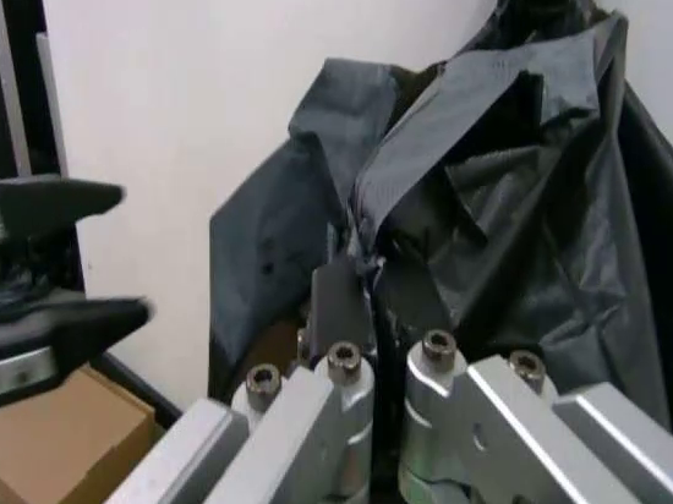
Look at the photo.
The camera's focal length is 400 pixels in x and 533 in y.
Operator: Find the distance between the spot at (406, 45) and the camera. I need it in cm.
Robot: around 35.6 cm
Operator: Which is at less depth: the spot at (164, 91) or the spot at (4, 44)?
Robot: the spot at (164, 91)
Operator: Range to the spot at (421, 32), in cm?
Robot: around 34.6 cm
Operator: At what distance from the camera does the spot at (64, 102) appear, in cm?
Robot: around 68.7 cm
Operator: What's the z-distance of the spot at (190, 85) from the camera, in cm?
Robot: around 50.9 cm
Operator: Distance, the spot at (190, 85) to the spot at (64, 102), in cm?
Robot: around 35.1 cm
